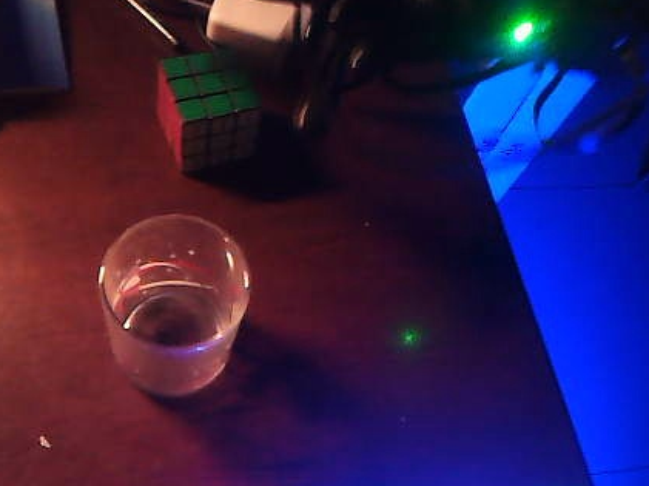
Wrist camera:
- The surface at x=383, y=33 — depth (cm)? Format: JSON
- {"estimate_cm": 41.0}
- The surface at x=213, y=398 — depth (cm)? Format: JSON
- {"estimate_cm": 43.3}
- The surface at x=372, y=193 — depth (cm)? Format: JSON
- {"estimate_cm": 53.6}
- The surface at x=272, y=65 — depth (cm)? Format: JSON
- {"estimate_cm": 57.3}
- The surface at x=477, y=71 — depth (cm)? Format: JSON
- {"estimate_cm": 42.0}
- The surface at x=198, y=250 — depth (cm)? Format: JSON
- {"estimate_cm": 40.8}
